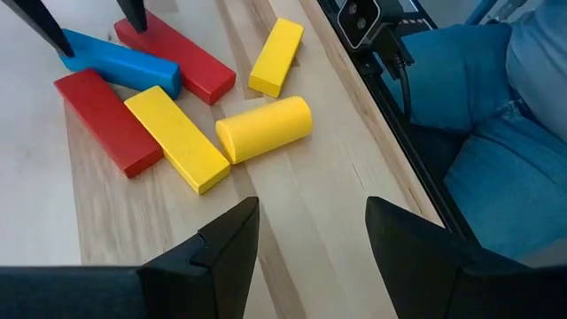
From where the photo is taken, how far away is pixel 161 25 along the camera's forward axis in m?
0.214

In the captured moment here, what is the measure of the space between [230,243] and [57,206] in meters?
0.144

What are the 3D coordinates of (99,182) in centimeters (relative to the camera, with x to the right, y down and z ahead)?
(-11.0, 1.2, 16.9)

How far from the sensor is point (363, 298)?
6.99 inches

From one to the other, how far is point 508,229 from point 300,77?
1.697ft

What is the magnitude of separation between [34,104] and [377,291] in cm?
24.7

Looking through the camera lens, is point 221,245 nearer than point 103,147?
Yes

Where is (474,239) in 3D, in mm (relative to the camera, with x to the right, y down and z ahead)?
(141, 57, 212)

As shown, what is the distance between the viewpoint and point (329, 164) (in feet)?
0.701

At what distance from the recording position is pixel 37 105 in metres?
0.179

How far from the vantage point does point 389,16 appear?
23.0cm

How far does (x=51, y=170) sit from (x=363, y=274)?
0.199 metres

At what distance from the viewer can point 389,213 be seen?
0.089 metres

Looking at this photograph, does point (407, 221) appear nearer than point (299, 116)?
Yes

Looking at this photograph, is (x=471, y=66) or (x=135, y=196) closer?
(x=135, y=196)

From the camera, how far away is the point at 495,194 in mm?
519

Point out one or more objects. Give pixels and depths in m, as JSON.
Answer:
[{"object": "yellow cylinder", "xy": [264, 128], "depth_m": 0.182}]

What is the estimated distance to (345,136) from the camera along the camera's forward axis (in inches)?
9.01
